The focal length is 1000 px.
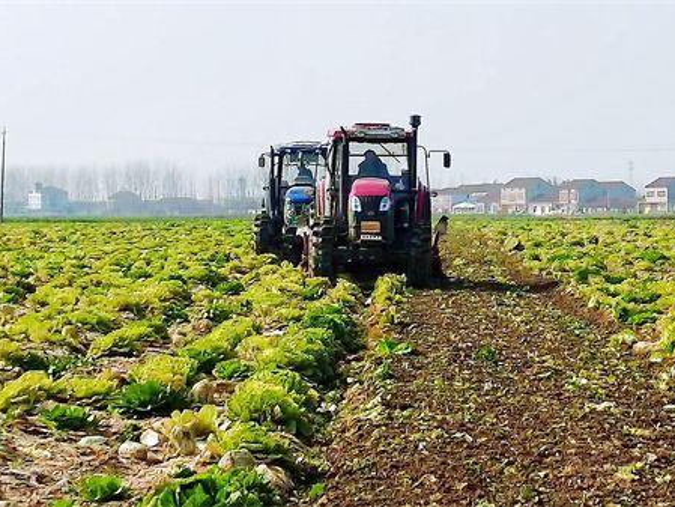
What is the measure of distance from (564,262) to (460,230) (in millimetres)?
28704

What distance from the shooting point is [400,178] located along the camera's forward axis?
1959cm

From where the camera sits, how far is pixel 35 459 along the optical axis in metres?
7.38

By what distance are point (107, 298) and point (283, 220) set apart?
10.2 m

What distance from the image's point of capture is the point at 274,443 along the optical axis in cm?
753

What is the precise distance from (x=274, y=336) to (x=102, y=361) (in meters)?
2.11

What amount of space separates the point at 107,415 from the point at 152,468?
1612mm

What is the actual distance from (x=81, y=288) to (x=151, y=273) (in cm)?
293

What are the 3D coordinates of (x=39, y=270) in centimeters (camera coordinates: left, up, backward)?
(632, -35, -2148)

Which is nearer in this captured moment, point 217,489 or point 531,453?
point 217,489

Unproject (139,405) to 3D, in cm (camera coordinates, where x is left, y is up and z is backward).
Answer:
(176, -135, -896)

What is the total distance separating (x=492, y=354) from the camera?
11.5 metres

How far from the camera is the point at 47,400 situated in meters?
9.03

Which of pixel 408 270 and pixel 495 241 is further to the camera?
pixel 495 241

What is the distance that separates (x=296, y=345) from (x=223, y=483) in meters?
4.63

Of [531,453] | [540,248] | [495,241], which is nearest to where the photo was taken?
[531,453]

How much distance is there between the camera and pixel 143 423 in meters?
8.54

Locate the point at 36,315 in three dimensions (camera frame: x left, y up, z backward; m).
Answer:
(3.98, -0.82, -13.37)

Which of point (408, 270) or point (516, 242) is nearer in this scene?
point (408, 270)

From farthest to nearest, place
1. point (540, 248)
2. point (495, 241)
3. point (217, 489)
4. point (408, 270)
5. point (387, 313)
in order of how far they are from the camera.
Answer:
point (495, 241) > point (540, 248) > point (408, 270) > point (387, 313) > point (217, 489)

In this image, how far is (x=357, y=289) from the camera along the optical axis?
1828 cm

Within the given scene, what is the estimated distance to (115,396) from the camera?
9202 mm

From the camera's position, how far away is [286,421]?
8.40m
